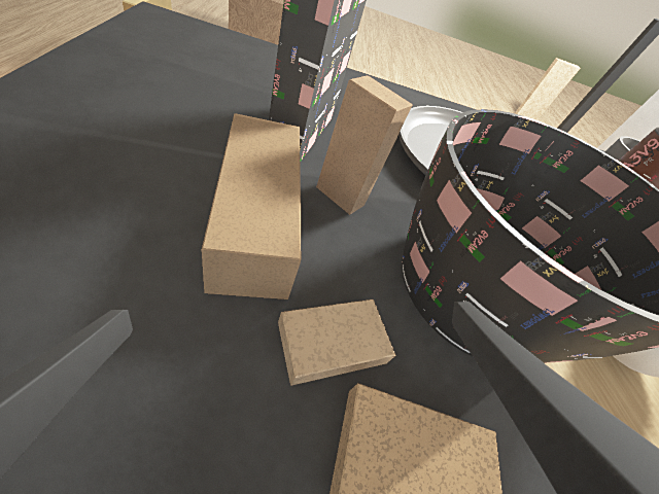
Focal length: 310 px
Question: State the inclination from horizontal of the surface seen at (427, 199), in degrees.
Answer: 81°

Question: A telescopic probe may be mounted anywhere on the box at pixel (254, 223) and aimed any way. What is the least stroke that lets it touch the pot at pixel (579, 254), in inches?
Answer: 3.2 inches

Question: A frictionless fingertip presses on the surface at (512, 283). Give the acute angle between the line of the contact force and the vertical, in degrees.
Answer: 82°

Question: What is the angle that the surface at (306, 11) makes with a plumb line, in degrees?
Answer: 0°

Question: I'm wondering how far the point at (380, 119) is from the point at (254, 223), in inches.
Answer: 4.7 inches

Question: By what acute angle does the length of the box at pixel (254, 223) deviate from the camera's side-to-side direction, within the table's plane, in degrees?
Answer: 86°

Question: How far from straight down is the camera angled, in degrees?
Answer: 42°

